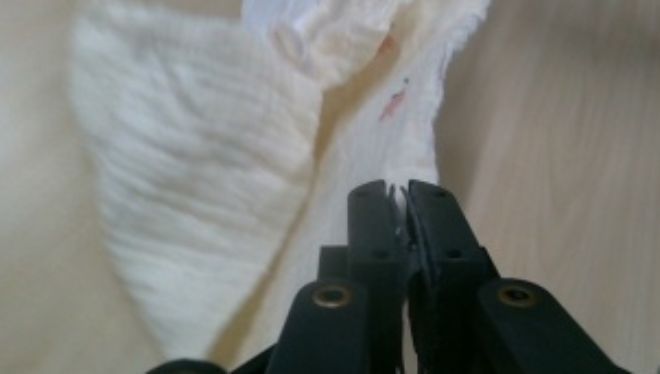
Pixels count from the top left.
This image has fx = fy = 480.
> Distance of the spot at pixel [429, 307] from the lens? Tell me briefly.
7.9 centimeters, roughly.
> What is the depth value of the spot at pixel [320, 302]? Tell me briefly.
About 7.0 centimeters.
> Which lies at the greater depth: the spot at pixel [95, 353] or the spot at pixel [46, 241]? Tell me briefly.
The spot at pixel [46, 241] lies farther out.
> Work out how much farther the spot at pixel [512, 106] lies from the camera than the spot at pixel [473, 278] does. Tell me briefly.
Around 22.2 centimeters deeper.
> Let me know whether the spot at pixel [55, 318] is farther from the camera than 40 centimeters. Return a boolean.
False
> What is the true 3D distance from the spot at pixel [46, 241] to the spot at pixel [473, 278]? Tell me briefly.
About 20.0 centimeters apart.
